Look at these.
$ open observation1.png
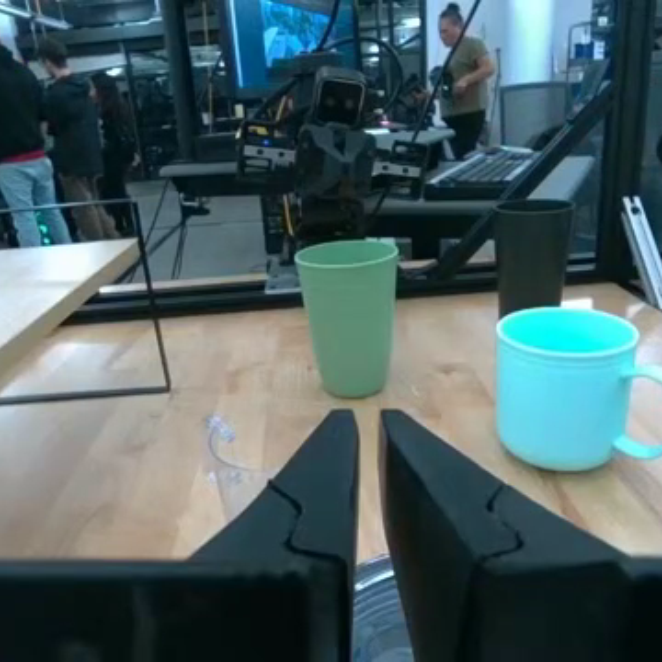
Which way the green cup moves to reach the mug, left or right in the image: right.
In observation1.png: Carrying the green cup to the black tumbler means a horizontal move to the right in the frame.
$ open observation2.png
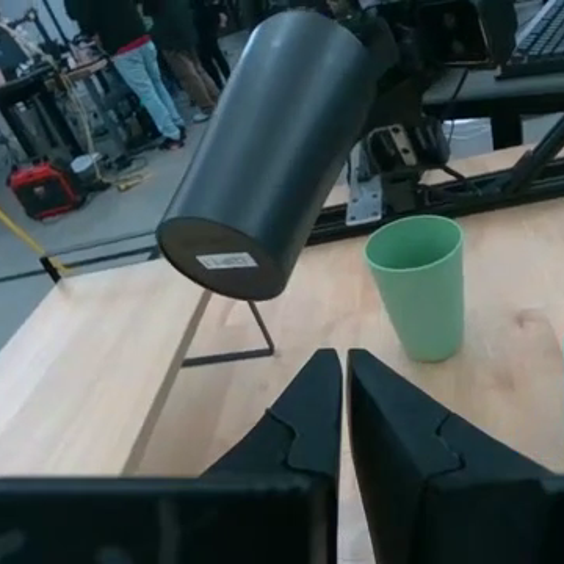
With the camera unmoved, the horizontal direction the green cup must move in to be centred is left.
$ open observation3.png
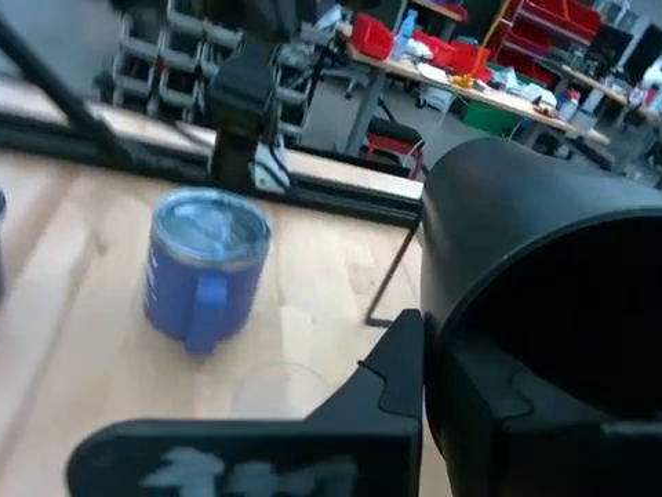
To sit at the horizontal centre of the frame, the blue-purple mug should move right.
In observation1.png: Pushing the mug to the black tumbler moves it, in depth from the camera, farther
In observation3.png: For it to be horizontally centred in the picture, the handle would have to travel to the right.
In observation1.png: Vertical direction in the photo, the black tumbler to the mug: down.
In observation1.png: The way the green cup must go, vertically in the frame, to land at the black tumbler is up.
